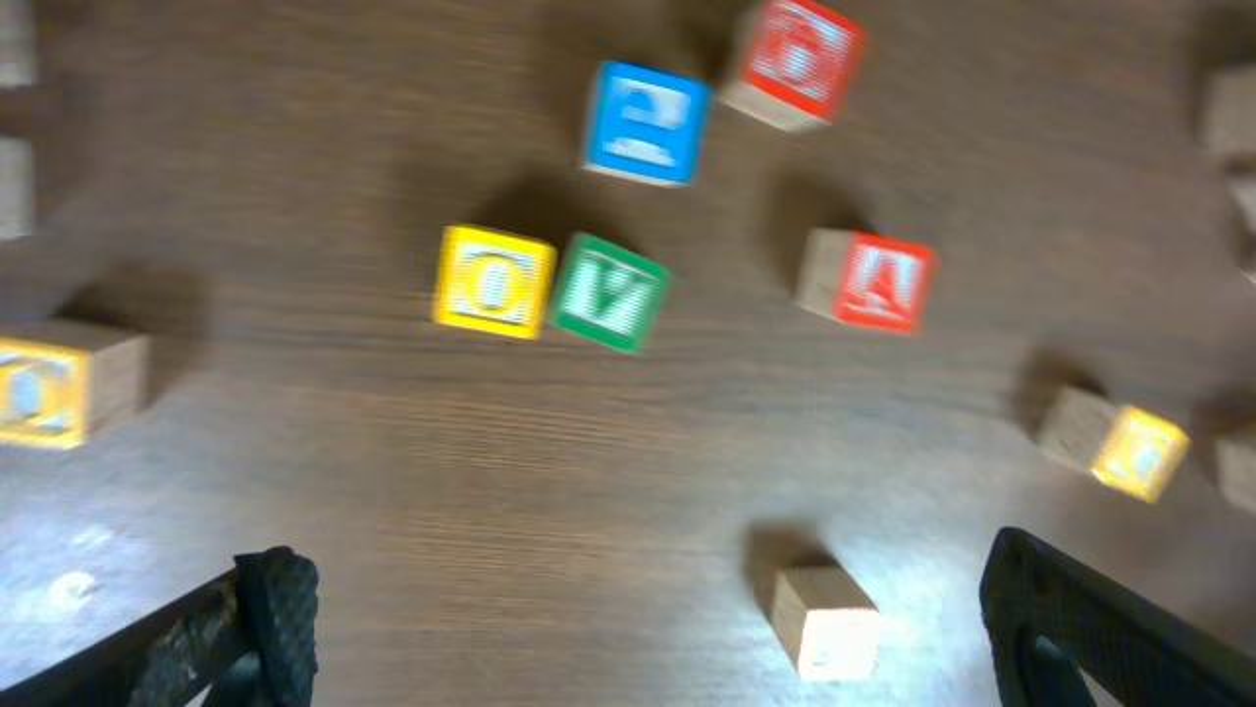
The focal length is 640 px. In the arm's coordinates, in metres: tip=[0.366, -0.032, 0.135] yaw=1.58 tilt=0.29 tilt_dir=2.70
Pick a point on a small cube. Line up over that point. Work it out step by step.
Small cube: pixel (827, 617)
Where the gripper would land: (575, 370)
Offset right in the picture ≈ 0.094 m
Offset up in the picture ≈ -0.093 m
Picture right, in the arm's axes = (cos(yaw), sin(yaw)) = (cos(1.58), sin(1.58)) = (-0.009, 1.000)
Picture up, in the arm's axes = (-sin(yaw), cos(yaw)) = (-1.000, -0.009)
Move = offset right × picture right + offset up × picture up = 0.094 × (-0.009, 1.000) + (-0.093) × (-1.000, -0.009) = (0.092, 0.095) m
Target = tip + move = (0.366, -0.032) + (0.092, 0.095) = (0.458, 0.063) m
Distance to move = √(0.092² + 0.095²) = 0.132 m
Lined up before the move (within 0.02 m)? 0.132 ≥ 0.02, so no
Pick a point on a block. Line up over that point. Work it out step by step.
Block: pixel (71, 362)
Where the gripper would land: (575, 370)
Offset right in the picture ≈ -0.147 m
Offset up in the picture ≈ 0.012 m
Picture right, in the arm's axes = (cos(yaw), sin(yaw)) = (cos(1.58), sin(1.58)) = (-0.009, 1.000)
Picture up, in the arm's axes = (-sin(yaw), cos(yaw)) = (-1.000, -0.009)
Move = offset right × picture right + offset up × picture up = -0.147 × (-0.009, 1.000) + 0.012 × (-1.000, -0.009) = (-0.011, -0.147) m
Target = tip + move = (0.366, -0.032) + (-0.011, -0.147) = (0.355, -0.179) m
Distance to move = √((-0.011)² + (-0.147)²) = 0.147 m
Lined up before the move (within 0.02 m)? 0.147 ≥ 0.02, so no
